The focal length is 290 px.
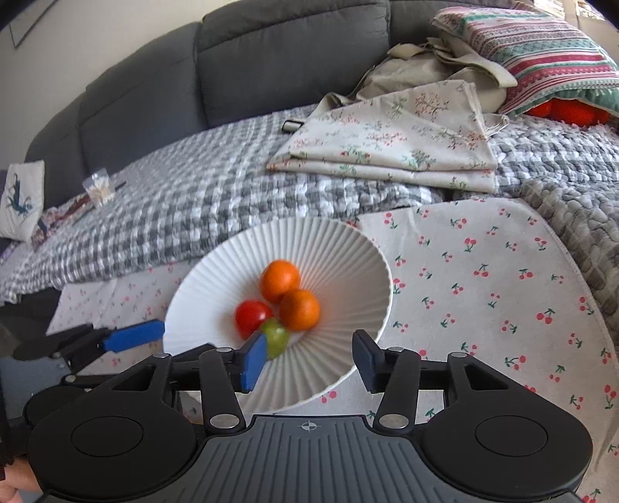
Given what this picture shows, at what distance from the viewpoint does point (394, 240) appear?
0.296m

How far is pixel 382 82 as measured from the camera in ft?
1.536

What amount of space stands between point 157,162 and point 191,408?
0.683 metres

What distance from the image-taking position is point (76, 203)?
78.9cm

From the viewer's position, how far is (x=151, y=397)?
0.198 ft

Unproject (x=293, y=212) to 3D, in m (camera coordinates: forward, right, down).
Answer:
(0.346, -0.021, -0.067)

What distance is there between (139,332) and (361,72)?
28.81 inches

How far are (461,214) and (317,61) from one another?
0.596 meters

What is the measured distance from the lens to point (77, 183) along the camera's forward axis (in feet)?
2.864

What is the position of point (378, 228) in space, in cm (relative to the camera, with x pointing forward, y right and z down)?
(30.3, 7.3, -4.2)

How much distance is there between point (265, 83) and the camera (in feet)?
2.165

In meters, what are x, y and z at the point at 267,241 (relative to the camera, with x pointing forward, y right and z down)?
(0.318, -0.047, -0.030)

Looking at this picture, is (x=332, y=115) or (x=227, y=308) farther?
(x=332, y=115)

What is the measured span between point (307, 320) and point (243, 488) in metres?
0.203

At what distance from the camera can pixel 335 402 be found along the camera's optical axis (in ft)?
0.673

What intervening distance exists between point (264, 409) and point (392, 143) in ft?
1.186

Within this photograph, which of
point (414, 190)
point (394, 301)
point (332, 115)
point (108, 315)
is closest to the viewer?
point (394, 301)

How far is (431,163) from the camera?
0.315 metres

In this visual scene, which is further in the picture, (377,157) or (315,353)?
(377,157)

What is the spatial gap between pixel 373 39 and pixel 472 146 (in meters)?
0.509

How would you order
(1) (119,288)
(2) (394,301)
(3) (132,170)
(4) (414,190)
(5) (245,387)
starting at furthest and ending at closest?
1. (3) (132,170)
2. (1) (119,288)
3. (4) (414,190)
4. (2) (394,301)
5. (5) (245,387)

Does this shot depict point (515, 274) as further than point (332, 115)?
No

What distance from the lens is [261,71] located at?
0.647 meters
